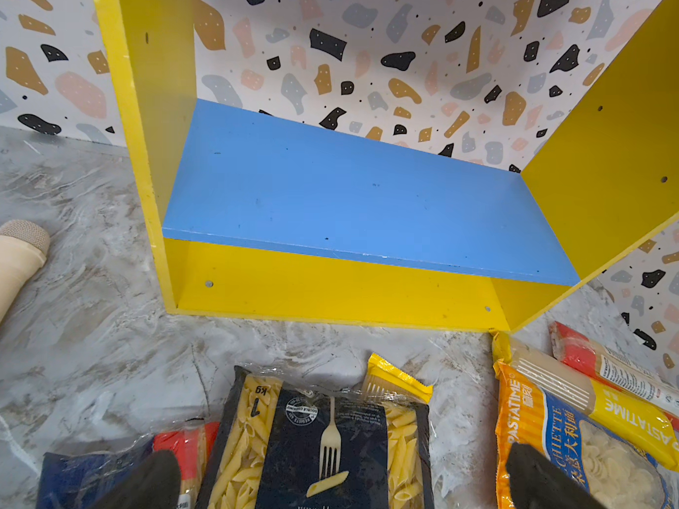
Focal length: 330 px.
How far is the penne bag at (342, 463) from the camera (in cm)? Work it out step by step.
Physical size ≈ 20.2 cm
Opposite edges: (208, 463), (429, 463)
Size in the image = 429 − 208 = 221 px
Distance = focal length × physical size / size in the image = 330 × 20.2 / 221 = 30.2 cm
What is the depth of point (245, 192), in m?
0.34
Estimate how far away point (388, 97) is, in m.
0.54
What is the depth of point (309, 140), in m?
0.42
